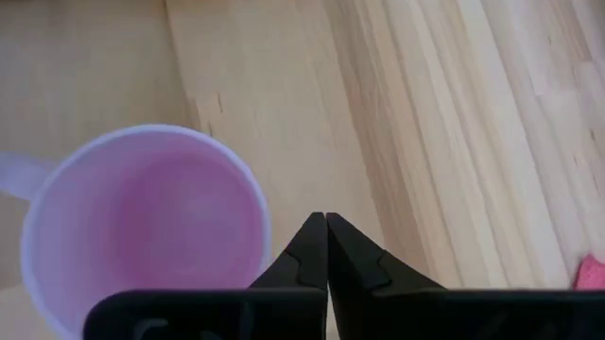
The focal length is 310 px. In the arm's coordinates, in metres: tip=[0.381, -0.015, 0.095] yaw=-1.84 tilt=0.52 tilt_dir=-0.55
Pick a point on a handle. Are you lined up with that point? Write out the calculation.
Handle: at (24, 170)
Spot straight below the gripper: (291, 220)
Offset right in the picture ≈ -0.166 m
Offset up in the picture ≈ 0.031 m
Picture right, in the arm's axes = (cos(yaw), sin(yaw)) = (cos(-1.84), sin(-1.84)) = (-0.266, -0.964)
Picture up, in the arm's axes = (-sin(yaw), cos(yaw)) = (0.964, -0.266)
Move = offset right × picture right + offset up × picture up = -0.166 × (-0.266, -0.964) + 0.031 × (0.964, -0.266) = (0.074, 0.152) m
New position = tip + move = (0.381, -0.015) + (0.074, 0.152) = (0.455, 0.137) m
Length of the move = √(0.074² + 0.152²) = 0.169 m
Lined up (within 0.02 m)? 0.169 ≥ 0.02, so no
